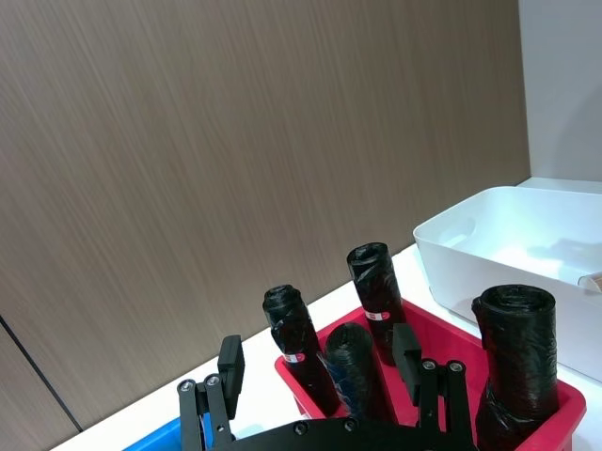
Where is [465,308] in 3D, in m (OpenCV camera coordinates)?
(0.211, 0.115, 0.480)

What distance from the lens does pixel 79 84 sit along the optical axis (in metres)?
0.438

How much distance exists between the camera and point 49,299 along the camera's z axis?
1.514ft

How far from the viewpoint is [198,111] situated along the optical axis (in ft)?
1.659

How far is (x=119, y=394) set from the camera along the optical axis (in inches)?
20.55

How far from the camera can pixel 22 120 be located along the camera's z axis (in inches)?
16.48

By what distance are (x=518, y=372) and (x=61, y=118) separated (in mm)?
527

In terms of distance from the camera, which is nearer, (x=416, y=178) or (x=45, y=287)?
(x=45, y=287)

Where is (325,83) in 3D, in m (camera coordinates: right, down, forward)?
(0.037, -0.219, 0.587)

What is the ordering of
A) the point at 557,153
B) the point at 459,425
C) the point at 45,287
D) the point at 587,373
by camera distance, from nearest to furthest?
the point at 459,425
the point at 587,373
the point at 45,287
the point at 557,153

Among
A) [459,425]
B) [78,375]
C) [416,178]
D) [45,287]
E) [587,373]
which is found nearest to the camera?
[459,425]

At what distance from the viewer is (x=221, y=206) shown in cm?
54.4

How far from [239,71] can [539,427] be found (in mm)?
515

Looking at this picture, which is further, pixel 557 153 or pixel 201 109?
pixel 557 153

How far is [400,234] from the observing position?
71.6cm

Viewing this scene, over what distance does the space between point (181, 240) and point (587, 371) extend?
49.8cm

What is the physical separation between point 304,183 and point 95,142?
0.983 feet

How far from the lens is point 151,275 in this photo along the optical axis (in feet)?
1.690

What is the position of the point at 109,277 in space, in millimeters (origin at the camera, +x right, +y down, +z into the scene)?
(-257, 76, 490)

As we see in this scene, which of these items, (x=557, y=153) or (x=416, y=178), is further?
(x=557, y=153)

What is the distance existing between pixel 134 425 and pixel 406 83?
0.684 metres

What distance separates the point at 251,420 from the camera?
44.5cm

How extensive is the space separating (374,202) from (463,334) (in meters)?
0.335
